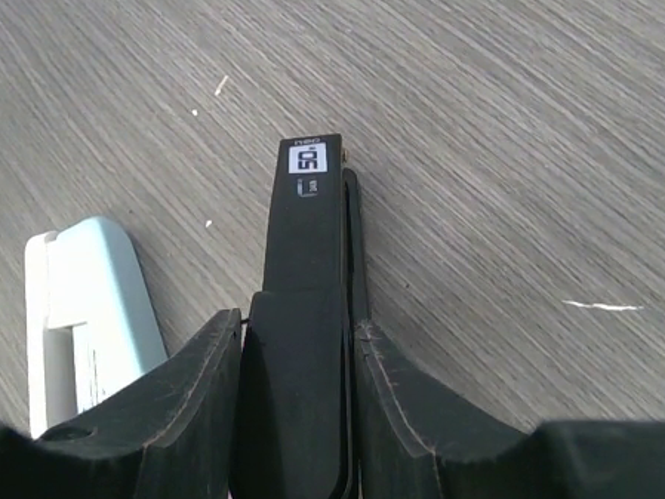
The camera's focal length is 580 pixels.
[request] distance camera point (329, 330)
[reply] 0.146 metres.
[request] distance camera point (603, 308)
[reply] 0.210 metres.
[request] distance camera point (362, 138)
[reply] 0.247 metres.
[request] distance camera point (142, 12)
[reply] 0.290 metres.
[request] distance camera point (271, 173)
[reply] 0.251 metres.
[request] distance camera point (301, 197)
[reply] 0.187 metres.
